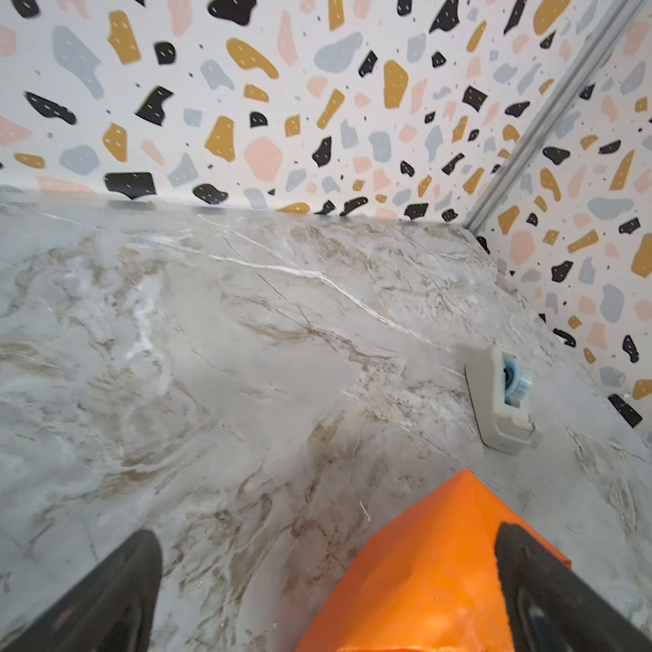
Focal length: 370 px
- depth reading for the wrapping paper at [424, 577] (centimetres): 17.7
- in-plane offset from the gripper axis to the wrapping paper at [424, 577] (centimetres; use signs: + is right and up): (4.6, -8.8)
